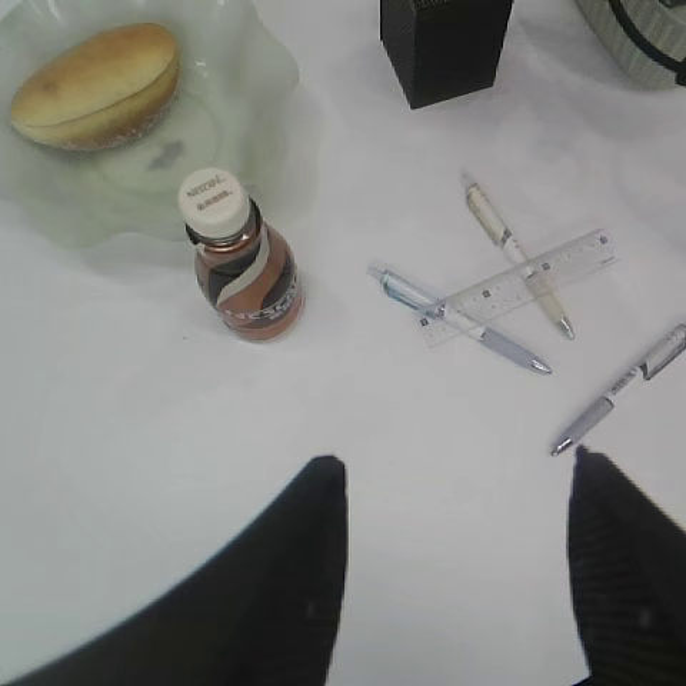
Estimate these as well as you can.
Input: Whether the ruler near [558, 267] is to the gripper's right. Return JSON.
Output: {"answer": true}
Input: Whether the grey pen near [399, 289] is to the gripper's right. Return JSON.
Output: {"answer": false}
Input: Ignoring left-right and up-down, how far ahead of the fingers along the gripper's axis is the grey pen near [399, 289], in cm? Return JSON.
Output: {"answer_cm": 37.9}
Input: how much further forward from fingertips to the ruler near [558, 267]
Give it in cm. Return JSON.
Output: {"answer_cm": 40.1}
